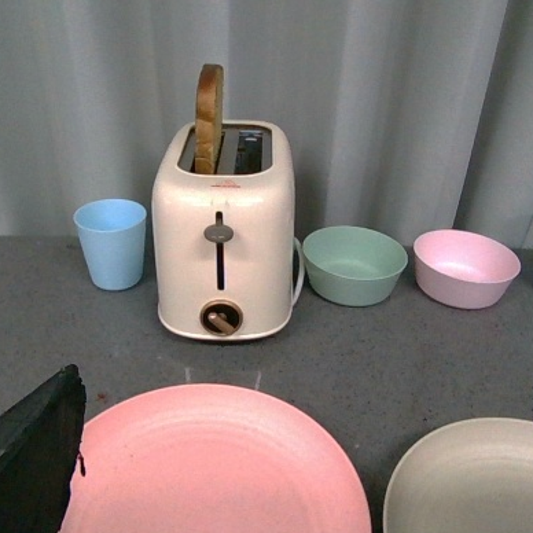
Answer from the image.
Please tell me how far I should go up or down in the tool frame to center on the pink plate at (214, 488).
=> 273 millimetres down
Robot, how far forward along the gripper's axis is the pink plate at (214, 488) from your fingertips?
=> 193 millimetres
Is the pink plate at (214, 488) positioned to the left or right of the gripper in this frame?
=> left
